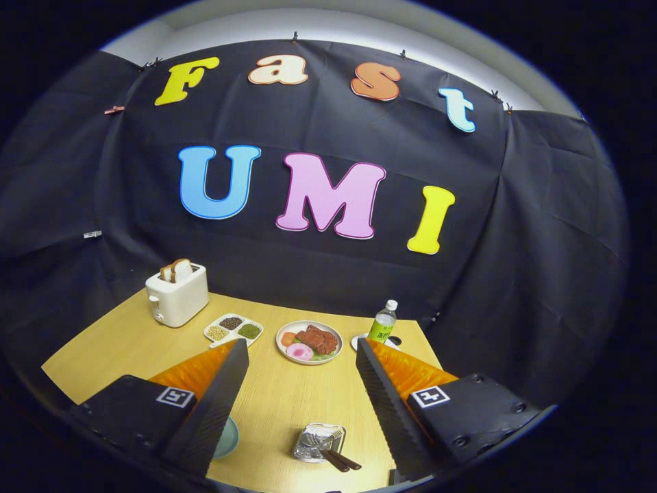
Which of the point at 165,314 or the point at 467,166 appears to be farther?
the point at 467,166

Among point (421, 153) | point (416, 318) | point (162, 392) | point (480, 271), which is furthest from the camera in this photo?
point (416, 318)

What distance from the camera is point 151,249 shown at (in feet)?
2.53

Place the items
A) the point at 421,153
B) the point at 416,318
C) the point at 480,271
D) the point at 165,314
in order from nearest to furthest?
the point at 165,314 → the point at 421,153 → the point at 480,271 → the point at 416,318

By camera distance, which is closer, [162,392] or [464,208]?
[162,392]

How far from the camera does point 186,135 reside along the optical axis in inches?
24.71

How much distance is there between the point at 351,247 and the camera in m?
0.80

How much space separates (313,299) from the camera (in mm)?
860

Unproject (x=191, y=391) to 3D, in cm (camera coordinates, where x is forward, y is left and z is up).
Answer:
(6.7, 6.1, -7.6)

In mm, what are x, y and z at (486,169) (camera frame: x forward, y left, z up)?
(718, -676, 373)

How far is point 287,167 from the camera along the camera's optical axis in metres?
0.70

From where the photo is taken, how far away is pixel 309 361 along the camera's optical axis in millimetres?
518

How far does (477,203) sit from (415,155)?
13.65 inches

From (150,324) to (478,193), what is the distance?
4.409 ft

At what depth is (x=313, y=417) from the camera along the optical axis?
13.56 inches

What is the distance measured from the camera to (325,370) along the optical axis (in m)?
0.51

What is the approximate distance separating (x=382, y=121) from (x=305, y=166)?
0.34 m

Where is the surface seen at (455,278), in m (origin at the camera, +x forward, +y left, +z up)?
(0.865, -0.563, -0.150)

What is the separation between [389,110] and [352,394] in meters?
1.01

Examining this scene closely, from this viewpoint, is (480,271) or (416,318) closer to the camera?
(480,271)

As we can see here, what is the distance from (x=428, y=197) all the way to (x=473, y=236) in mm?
294

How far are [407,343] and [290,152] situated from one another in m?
0.83

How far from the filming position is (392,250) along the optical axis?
811mm
